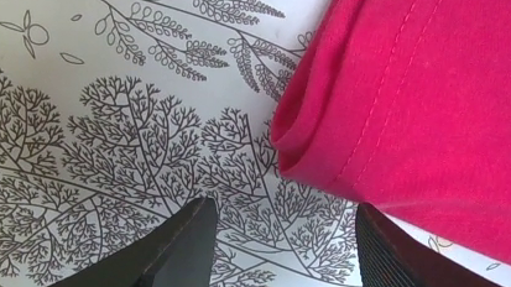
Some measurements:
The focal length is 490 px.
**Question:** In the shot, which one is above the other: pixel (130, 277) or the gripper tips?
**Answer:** The gripper tips.

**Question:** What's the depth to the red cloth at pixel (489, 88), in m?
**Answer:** 0.148 m.

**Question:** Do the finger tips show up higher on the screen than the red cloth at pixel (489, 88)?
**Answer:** No.

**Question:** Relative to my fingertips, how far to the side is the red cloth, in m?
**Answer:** Right 0.063 m.

